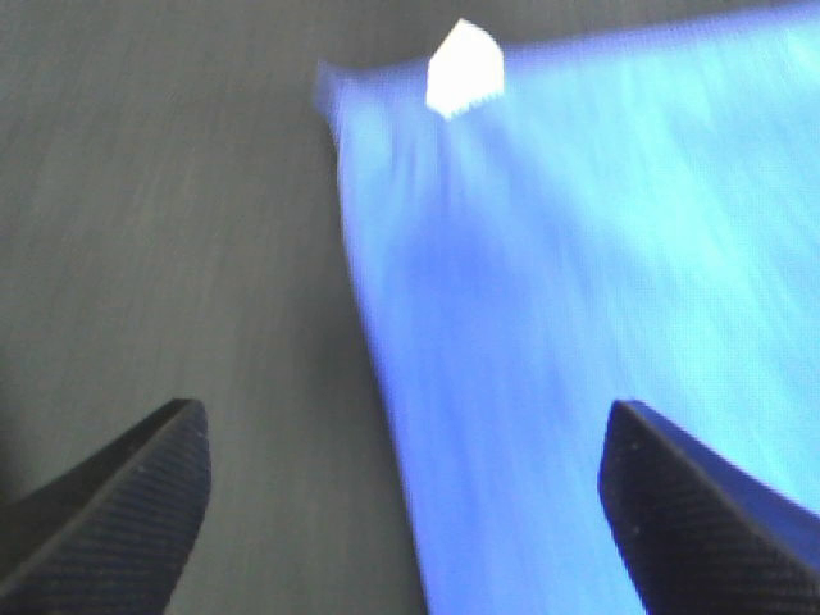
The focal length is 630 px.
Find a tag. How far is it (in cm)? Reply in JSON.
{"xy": [461, 67], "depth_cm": 27.5}
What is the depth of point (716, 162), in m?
0.27
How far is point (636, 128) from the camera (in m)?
0.27
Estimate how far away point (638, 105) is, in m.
0.27
